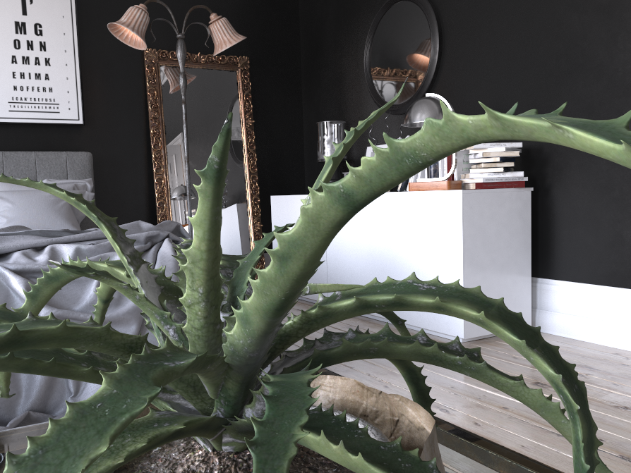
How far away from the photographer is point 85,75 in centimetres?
522

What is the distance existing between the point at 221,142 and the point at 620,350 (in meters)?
3.56

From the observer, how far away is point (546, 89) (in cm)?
373

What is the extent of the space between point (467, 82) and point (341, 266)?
5.09 ft

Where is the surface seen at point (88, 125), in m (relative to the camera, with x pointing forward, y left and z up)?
(5.25, 1.90, 0.93)

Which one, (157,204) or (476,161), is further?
(157,204)

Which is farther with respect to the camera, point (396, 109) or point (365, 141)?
point (365, 141)

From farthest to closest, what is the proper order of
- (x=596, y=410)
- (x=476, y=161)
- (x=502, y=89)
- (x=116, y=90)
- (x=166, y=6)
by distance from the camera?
(x=116, y=90), (x=166, y=6), (x=502, y=89), (x=476, y=161), (x=596, y=410)

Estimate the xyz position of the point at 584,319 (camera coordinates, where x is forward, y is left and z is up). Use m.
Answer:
(3.57, -1.53, -0.47)

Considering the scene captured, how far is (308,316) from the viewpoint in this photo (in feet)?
0.99

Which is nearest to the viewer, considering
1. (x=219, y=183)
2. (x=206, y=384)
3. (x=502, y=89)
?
(x=219, y=183)

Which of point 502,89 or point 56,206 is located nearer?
point 502,89

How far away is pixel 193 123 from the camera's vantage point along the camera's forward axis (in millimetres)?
5622

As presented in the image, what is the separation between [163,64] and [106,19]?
58 cm

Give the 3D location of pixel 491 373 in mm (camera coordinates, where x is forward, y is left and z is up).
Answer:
(331, -93, -73)

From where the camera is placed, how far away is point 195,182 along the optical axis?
5607 mm

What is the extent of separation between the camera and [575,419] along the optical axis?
0.84 feet

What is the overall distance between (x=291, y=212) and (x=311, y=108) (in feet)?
4.57

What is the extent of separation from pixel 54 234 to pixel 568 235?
286cm

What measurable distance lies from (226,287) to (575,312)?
11.7ft

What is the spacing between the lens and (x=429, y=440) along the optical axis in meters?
0.34

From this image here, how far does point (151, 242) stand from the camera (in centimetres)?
302

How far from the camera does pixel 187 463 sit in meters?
0.35
